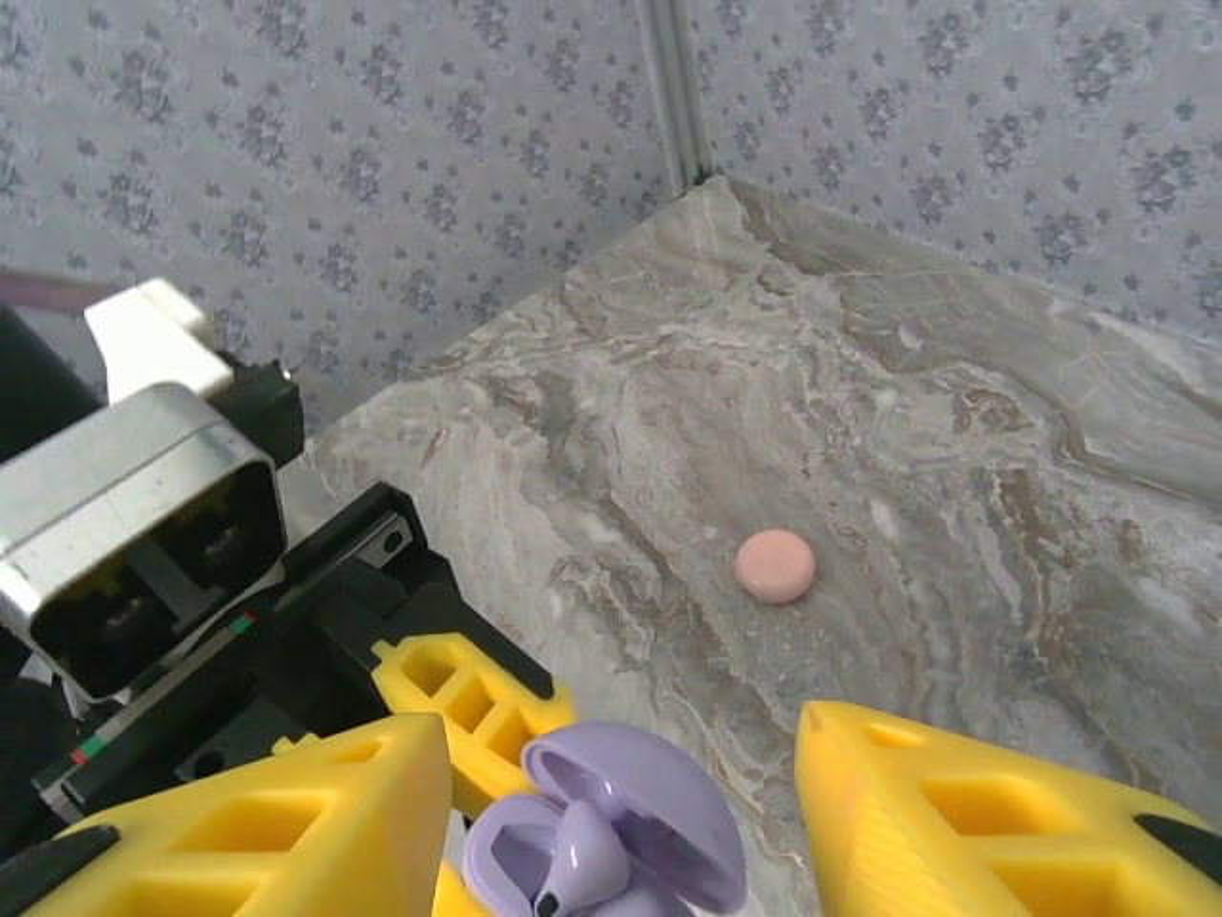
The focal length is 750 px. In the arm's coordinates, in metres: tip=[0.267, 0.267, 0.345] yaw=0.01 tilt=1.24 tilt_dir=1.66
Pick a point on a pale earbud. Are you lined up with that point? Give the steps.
Pale earbud: at (587, 874)
Going straight down, the gripper lands at: (680, 852)
Gap right in the picture: about -0.016 m
Gap up in the picture: about -0.002 m
Picture right, in the arm's axes = (cos(yaw), sin(yaw)) = (cos(0.01), sin(0.01)) = (1.000, 0.010)
Picture up, in the arm's axes = (-sin(yaw), cos(yaw)) = (-0.010, 1.000)
Move = gap right * picture right + gap up * picture up = -0.016 * (1.000, 0.010) + (-0.002) * (-0.010, 1.000) = (-0.016, -0.002) m
Target = tip + move = (0.267, 0.267) + (-0.016, -0.002) = (0.251, 0.265) m
Distance to move = sqrt((-0.016)^2 + (-0.002)^2) = 0.016 m
Lined up (within 0.02 m)? 0.016 < 0.02, so yes
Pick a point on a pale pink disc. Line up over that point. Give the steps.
Pale pink disc: at (774, 562)
Going straight down, the gripper lands at: (680, 852)
Gap right in the picture: about 0.032 m
Gap up in the picture: about 0.243 m
Picture right, in the arm's axes = (cos(yaw), sin(yaw)) = (cos(0.01), sin(0.01)) = (1.000, 0.010)
Picture up, in the arm's axes = (-sin(yaw), cos(yaw)) = (-0.010, 1.000)
Move = gap right * picture right + gap up * picture up = 0.032 * (1.000, 0.010) + 0.243 * (-0.010, 1.000) = (0.030, 0.243) m
Target = tip + move = (0.267, 0.267) + (0.030, 0.243) = (0.297, 0.510) m
Distance to move = sqrt(0.030^2 + 0.243^2) = 0.245 m
Already lined up (within 0.02 m)? 0.245 >= 0.02, so no
